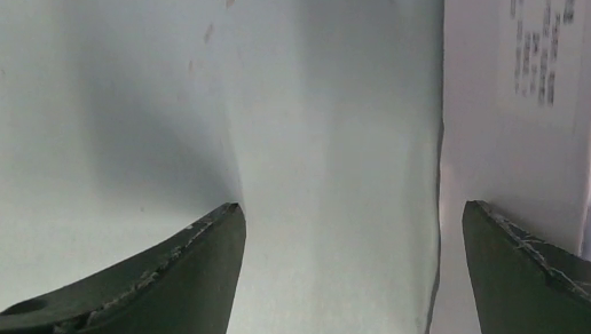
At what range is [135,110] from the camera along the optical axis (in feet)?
0.467

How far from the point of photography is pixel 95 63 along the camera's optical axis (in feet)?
0.450

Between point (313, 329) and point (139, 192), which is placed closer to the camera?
point (139, 192)

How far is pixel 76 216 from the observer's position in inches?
5.84

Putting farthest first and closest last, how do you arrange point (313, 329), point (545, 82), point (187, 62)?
1. point (313, 329)
2. point (187, 62)
3. point (545, 82)

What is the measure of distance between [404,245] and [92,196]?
0.329 feet

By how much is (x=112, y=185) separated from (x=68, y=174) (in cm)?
1.2

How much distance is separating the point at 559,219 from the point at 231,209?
0.279 feet

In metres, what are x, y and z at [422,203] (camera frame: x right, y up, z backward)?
(0.044, -0.012, -0.168)

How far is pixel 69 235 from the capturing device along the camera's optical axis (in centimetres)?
14.9

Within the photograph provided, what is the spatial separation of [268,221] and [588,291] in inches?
3.98

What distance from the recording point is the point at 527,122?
0.110 metres

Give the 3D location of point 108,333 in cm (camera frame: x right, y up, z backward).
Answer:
(-2.6, -2.4, -7.4)

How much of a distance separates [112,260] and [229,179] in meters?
0.042

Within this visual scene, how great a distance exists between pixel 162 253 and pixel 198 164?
0.159 feet

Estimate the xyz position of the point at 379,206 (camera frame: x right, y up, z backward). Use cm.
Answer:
(2.9, -1.3, -16.5)

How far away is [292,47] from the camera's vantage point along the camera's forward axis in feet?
0.475

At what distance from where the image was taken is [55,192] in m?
0.145

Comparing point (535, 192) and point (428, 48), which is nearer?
point (535, 192)

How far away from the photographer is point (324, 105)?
0.497 ft

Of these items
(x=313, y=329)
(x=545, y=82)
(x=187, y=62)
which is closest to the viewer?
(x=545, y=82)

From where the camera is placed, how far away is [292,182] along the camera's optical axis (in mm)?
157
